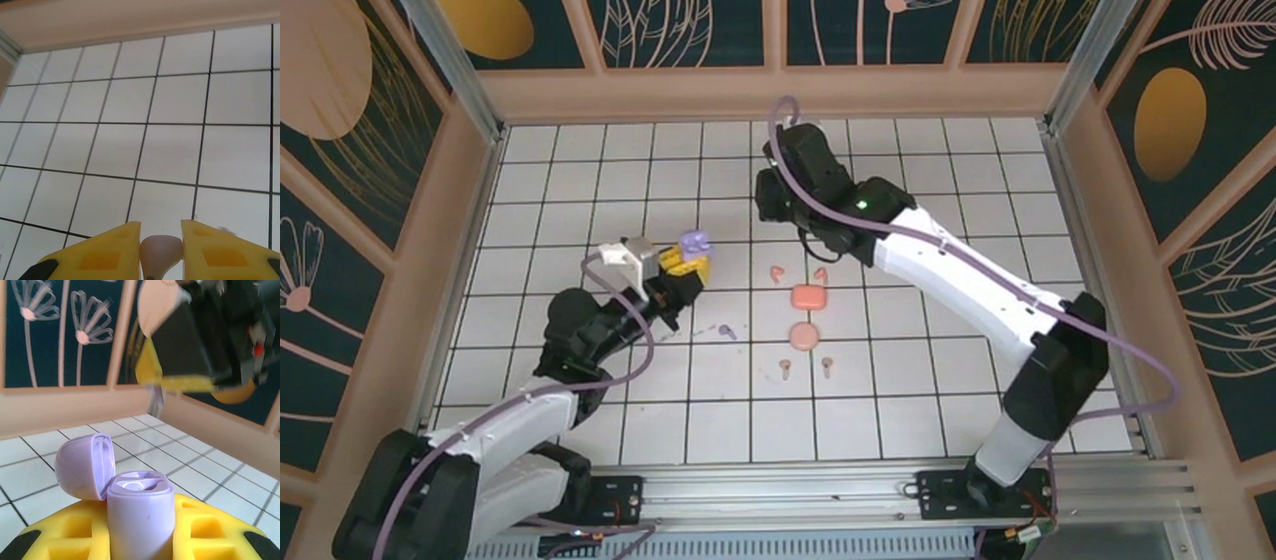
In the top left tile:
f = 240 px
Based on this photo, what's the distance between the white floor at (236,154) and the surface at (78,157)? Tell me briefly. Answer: Approximately 27.8 cm.
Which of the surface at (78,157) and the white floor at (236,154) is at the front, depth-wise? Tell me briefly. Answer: Going with the white floor at (236,154).
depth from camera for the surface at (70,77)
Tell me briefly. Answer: Somewhere near 55.7 cm.
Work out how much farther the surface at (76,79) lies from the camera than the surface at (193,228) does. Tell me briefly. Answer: By about 46.6 cm.
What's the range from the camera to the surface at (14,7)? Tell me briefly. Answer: Around 57.1 cm.
